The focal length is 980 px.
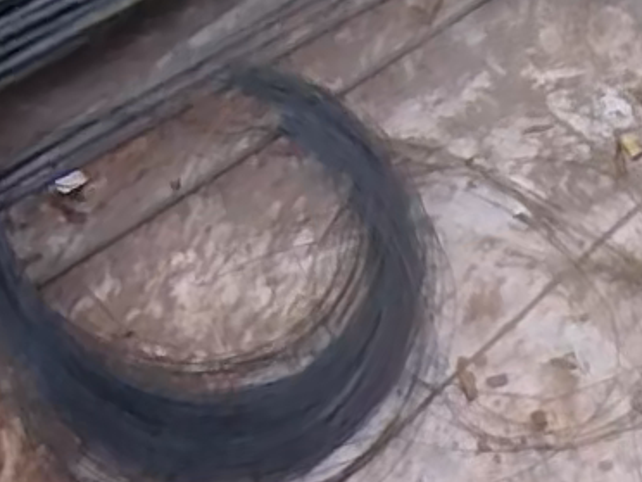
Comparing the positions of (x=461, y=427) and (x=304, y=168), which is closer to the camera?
(x=461, y=427)

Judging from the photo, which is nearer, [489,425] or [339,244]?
[489,425]

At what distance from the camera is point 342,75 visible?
2.944 ft

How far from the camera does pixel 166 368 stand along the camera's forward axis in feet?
2.400

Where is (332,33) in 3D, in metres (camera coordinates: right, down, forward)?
(0.010, -0.187, 0.885)

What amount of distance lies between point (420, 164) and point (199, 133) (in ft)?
0.627

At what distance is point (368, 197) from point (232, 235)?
0.403ft

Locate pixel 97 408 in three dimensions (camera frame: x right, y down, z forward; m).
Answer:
(-0.164, 0.123, 0.706)

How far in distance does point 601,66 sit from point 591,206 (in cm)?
15.3

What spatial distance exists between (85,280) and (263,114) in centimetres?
20.7

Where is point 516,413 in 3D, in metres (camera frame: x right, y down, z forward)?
(0.144, 0.127, 0.728)

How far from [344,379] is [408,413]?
0.053 m

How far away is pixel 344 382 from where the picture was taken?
2.393 feet

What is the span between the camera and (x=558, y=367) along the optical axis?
0.747 meters

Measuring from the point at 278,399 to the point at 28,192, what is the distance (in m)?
0.273

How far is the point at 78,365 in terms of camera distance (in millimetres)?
713

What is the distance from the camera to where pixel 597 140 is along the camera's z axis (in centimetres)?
85.3

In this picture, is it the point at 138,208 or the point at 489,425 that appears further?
the point at 138,208

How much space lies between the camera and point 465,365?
0.746 meters

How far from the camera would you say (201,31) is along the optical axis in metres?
0.920

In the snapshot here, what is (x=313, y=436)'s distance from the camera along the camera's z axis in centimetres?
70.7
